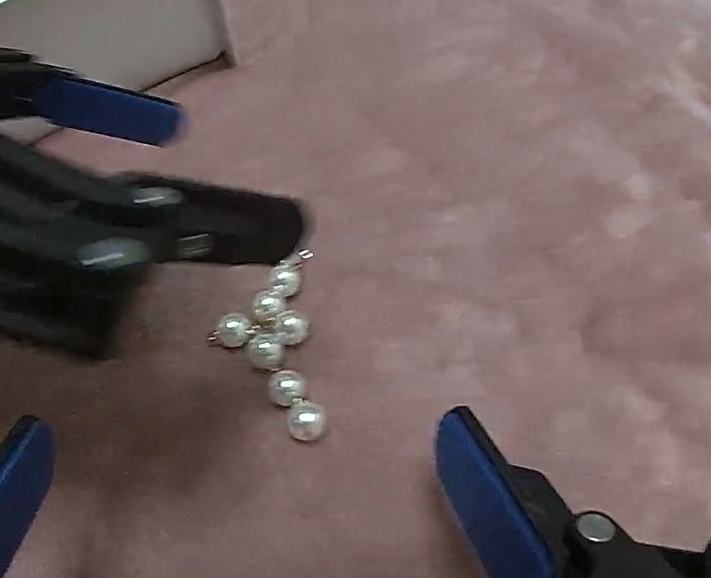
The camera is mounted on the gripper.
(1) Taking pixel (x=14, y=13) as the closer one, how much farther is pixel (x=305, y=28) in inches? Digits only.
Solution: 4.5
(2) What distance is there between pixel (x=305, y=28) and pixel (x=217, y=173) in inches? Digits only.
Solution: 5.7
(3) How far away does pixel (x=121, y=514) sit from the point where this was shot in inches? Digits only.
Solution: 5.5
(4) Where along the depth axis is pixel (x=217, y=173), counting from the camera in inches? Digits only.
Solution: 9.1
